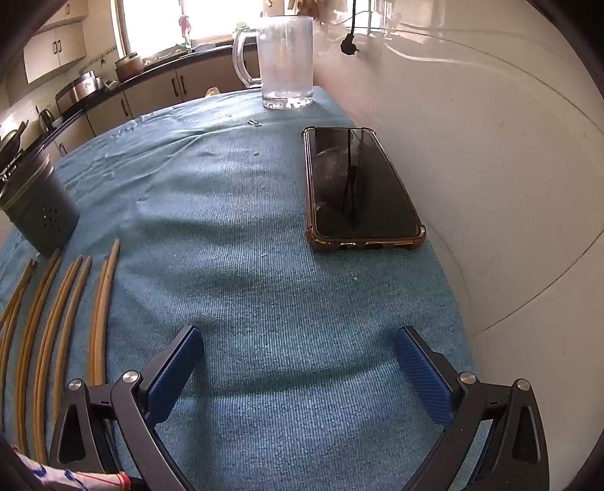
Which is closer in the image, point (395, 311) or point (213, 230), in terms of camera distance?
point (395, 311)

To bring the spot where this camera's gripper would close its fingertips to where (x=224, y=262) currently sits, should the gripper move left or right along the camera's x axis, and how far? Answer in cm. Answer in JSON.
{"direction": "left", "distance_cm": 4.6}

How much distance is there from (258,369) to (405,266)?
10.4cm

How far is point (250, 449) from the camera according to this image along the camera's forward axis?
79mm

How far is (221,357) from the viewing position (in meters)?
0.105

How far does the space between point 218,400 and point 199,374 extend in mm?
17

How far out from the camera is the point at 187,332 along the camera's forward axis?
0.097 m

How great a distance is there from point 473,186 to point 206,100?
0.459 m

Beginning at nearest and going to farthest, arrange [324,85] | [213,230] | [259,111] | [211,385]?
[211,385]
[213,230]
[259,111]
[324,85]

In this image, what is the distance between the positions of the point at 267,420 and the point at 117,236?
18.0 centimetres

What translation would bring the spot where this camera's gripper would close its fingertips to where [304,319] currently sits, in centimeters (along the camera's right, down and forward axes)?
(0.2, -0.6, -1.2)

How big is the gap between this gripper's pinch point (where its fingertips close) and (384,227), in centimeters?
8.1

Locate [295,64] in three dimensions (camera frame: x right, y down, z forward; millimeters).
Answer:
(-4, -271, 234)

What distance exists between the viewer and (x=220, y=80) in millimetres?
958

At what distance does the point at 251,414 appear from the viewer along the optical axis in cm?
8.9

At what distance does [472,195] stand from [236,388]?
29.6 centimetres

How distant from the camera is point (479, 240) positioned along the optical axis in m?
0.210

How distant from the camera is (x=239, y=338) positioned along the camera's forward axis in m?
0.111

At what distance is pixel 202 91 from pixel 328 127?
127.0 centimetres

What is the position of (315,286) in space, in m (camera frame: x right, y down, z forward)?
(0.010, 0.014, 0.128)

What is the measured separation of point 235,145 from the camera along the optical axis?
0.721ft

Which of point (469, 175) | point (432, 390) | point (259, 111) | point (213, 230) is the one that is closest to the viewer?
point (432, 390)

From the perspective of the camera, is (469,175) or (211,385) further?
(469,175)

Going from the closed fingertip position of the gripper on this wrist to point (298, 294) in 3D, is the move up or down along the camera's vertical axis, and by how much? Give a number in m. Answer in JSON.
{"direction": "up", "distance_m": 0.019}

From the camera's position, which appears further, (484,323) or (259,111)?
(259,111)

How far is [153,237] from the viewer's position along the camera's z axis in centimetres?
15.0

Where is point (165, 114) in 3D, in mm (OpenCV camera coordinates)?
(-249, -276, 320)
